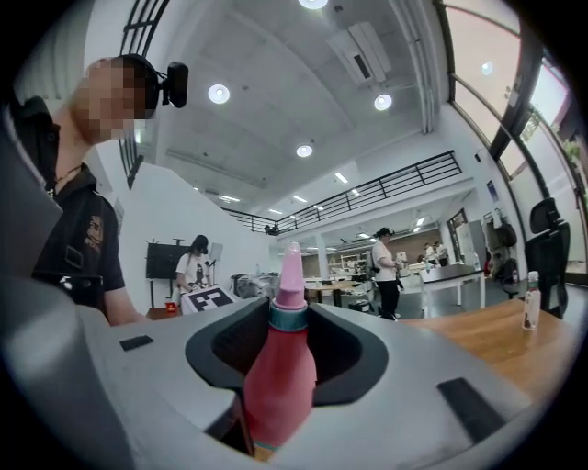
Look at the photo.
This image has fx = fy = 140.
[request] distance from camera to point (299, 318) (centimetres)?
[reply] 8.2 centimetres
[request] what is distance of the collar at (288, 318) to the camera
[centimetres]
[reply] 8.1 centimetres
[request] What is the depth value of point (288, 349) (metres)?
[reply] 0.078 metres
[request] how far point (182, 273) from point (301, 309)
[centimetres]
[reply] 183.9 centimetres
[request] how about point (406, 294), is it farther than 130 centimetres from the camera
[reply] yes
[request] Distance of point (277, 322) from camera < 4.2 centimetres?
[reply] no
